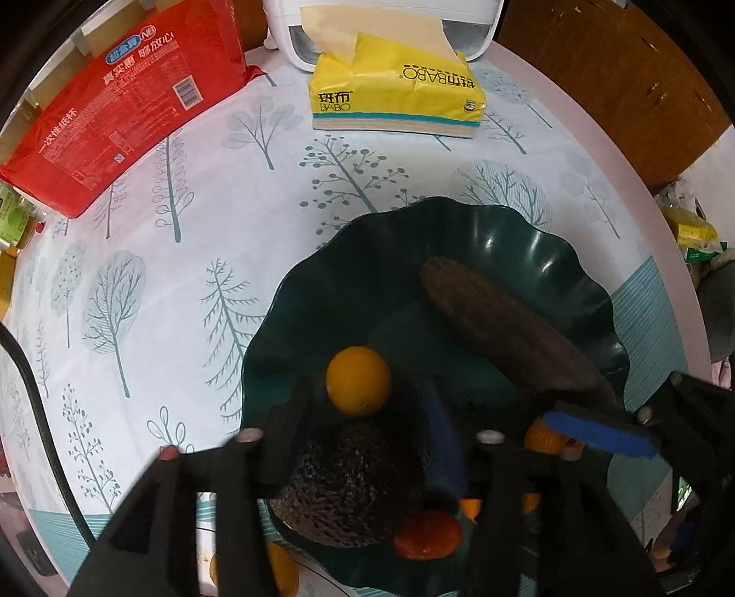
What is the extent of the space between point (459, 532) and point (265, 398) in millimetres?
123

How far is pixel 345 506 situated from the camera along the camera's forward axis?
0.082 metres

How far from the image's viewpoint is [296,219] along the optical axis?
0.577ft

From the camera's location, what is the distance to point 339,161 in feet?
0.614

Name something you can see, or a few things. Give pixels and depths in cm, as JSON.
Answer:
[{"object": "avocado", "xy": [349, 487], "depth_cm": 8.4}, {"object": "green bowl", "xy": [528, 248], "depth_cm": 15.0}]

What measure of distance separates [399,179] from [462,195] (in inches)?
1.82

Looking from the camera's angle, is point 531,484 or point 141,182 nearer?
point 531,484

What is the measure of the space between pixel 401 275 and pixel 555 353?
0.091 meters

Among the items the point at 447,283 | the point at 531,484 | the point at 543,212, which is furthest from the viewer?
the point at 543,212

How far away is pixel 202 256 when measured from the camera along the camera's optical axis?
170 millimetres

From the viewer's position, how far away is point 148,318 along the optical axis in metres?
0.160

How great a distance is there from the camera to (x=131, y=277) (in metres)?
0.167

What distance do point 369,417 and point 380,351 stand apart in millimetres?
43

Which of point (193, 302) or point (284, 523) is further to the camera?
point (193, 302)

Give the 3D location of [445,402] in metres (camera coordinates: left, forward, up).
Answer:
(-0.029, 0.095, -0.033)

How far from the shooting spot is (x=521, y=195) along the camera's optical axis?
0.183 meters

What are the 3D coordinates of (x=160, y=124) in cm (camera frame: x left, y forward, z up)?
(21.1, 18.3, 19.2)

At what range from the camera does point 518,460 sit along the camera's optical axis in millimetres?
63
